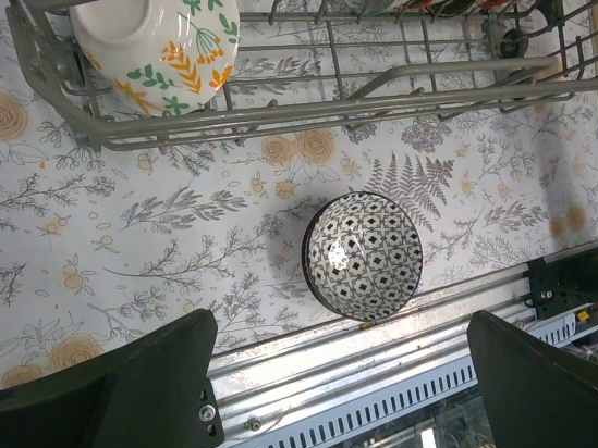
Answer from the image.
Robot, how far forward along the tool axis is the dish rack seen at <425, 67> from your fingertips in inches?
Answer: Approximately 6 inches.
Quick check: fingertips to the black-and-white geometric bowl seen at <362, 245>, along the approach axis, how far in inches?
Answer: Roughly 7 inches ahead of the tips.
What is the fingertip distance to the orange floral bowl seen at <166, 53> in inches?
Answer: About 9 inches from the orange floral bowl seen at <166, 53>.
Left of the end effector or right of it, where's the dish rack?
Answer: That's right.
